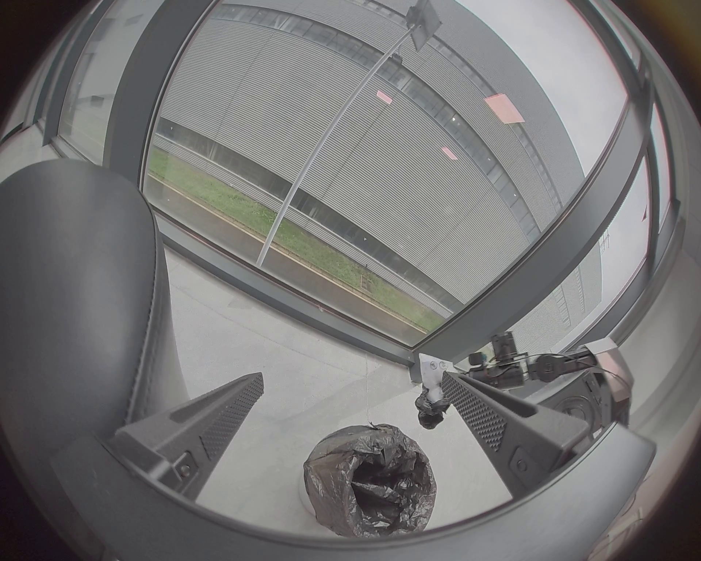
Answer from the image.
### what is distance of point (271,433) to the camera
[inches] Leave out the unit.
14.7

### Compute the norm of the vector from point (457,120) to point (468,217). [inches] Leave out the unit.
11.7

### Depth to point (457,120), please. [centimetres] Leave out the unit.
37.4

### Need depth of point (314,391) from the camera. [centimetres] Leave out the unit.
53.0

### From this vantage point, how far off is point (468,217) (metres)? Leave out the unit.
0.535

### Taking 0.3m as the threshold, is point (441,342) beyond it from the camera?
Yes

